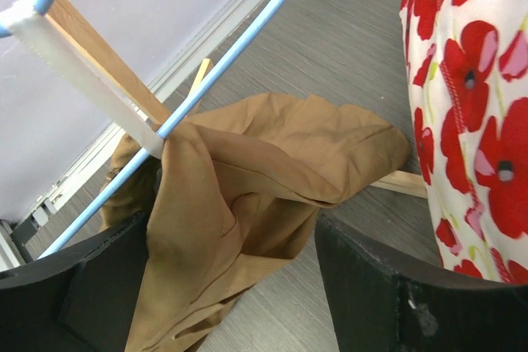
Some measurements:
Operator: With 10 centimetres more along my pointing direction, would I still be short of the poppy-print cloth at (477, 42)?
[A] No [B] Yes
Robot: A
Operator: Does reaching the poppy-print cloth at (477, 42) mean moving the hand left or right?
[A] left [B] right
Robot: B
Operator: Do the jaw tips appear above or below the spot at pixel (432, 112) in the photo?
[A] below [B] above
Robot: A
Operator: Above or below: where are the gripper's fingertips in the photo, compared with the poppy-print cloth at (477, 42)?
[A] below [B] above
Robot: A
